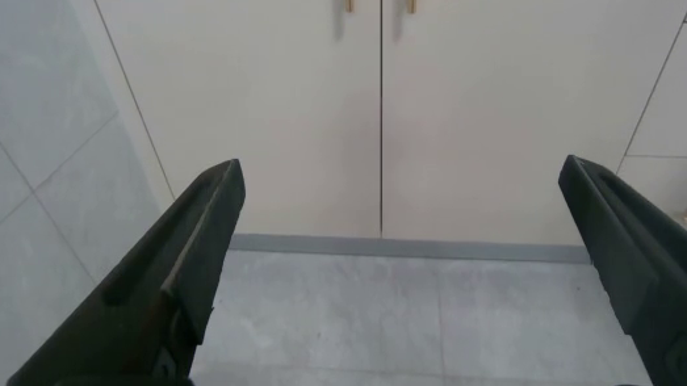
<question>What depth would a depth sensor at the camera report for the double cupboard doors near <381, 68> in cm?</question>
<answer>Around 64.4 cm.</answer>
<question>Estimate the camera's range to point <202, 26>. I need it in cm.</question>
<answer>Looks like 63.4 cm.</answer>
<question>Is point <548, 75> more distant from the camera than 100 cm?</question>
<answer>no</answer>
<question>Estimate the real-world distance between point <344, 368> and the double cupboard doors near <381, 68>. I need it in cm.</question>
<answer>I get 57.0 cm.</answer>
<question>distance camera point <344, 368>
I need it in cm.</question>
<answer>Estimated at 84.3 cm.</answer>
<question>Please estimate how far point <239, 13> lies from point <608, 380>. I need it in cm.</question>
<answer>About 90.5 cm apart.</answer>
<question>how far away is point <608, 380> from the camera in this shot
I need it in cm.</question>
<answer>Point <608, 380> sits about 77.4 cm away.</answer>
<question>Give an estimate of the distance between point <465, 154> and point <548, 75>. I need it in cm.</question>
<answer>18.5 cm</answer>
